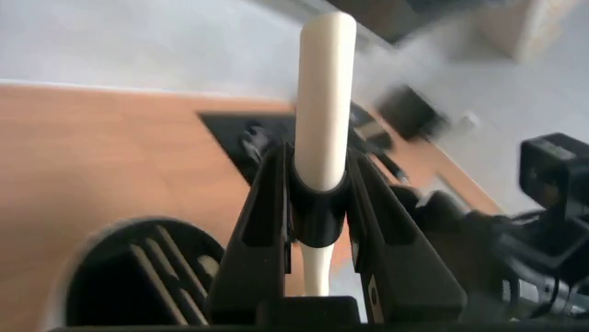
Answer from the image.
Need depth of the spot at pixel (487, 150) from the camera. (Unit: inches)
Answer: Depth: 74.6 inches.
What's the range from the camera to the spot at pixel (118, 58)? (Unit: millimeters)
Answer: 616 millimeters, roughly.
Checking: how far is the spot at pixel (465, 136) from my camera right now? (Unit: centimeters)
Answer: About 194.7 centimeters.
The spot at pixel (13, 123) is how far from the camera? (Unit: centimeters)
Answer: I'd estimate 43.7 centimeters.
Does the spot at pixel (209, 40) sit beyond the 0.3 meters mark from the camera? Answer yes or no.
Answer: Yes
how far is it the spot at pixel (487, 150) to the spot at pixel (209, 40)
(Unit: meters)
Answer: I get 1.862 meters.
